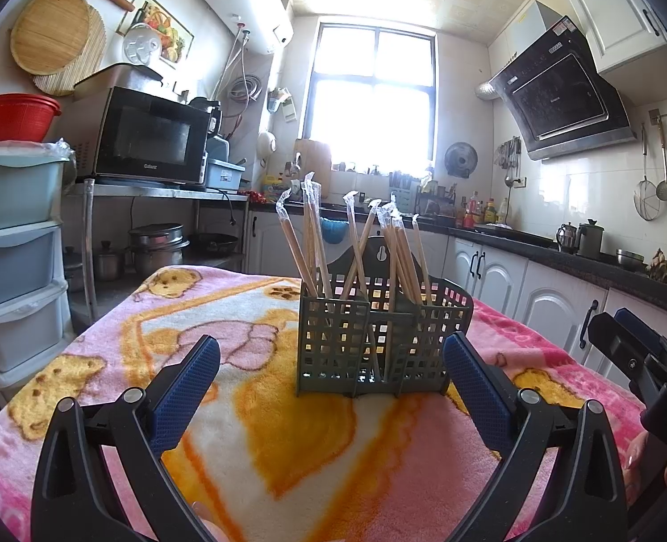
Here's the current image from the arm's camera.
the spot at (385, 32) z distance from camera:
1915mm
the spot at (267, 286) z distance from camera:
599mm
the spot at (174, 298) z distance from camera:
453mm
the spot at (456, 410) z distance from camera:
250mm
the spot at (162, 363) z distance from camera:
262mm
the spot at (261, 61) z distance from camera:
1619mm
